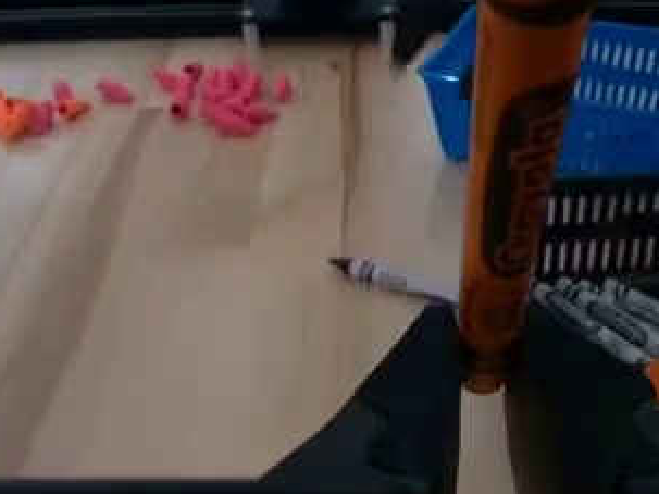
What is the distance between the camera and the surface at <546, 449> (centimetres)? No need to be exact. Tell me briefly.
Roughly 8 centimetres.
What is the distance between the camera and the surface at <246, 392> (centimetres)? No need to be exact. Tell me briefly.
Roughly 29 centimetres.
What is the distance between the camera and the surface at <235, 38> (centimetres)? No need to be exact. Tell me briefly.
Roughly 58 centimetres.
What is the distance between the camera and the surface at <144, 373> (centimetres)? No need to be exact. Tell me briefly.
Roughly 31 centimetres.
